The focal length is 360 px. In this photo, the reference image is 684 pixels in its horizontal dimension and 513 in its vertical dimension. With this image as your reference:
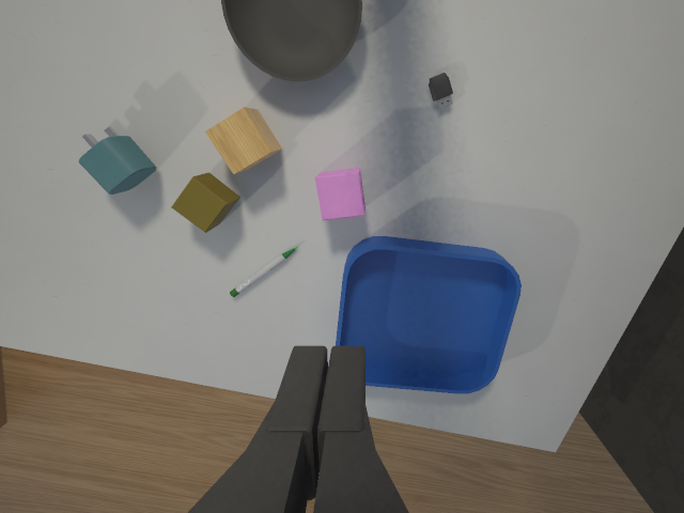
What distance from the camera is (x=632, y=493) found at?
1506 millimetres

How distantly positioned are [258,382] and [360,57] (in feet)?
1.326

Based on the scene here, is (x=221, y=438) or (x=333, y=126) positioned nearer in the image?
(x=333, y=126)

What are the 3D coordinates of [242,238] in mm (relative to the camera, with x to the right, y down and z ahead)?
(-111, -20, 418)

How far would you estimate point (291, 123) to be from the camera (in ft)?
1.219

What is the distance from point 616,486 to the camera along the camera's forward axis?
1.498 meters

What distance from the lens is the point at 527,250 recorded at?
1.305ft

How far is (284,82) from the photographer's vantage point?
35.9 cm

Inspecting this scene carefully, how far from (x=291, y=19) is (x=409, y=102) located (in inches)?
5.21

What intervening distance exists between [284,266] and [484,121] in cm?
27.0

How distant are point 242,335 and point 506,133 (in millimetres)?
385

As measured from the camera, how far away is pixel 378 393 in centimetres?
47.9

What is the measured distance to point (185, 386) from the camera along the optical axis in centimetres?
144.0

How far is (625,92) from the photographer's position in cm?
33.5

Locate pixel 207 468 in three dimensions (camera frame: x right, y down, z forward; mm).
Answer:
(-559, 895, 1581)

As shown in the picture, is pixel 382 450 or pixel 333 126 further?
pixel 382 450
